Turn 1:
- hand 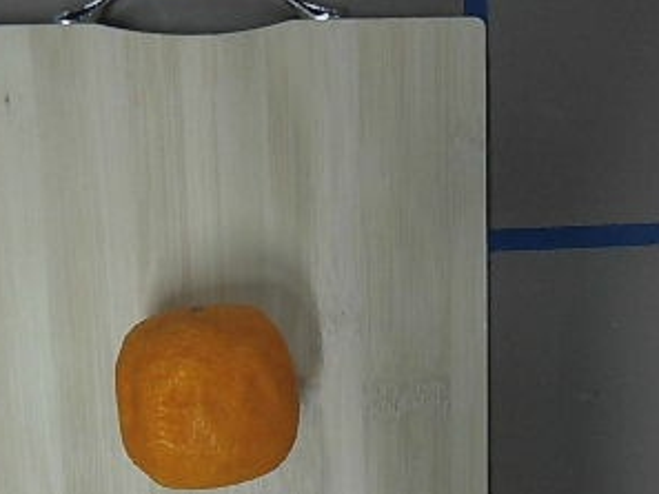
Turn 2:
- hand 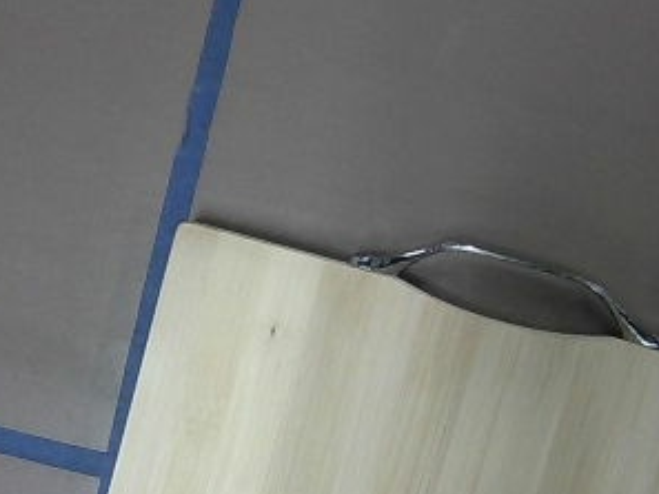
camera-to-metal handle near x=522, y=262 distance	37.0 cm
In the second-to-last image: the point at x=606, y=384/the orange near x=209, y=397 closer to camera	the orange near x=209, y=397
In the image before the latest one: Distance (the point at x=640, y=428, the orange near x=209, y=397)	20.8 cm
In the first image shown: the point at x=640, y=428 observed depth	46.4 cm
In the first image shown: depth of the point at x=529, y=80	44.7 cm
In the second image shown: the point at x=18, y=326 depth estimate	38.7 cm
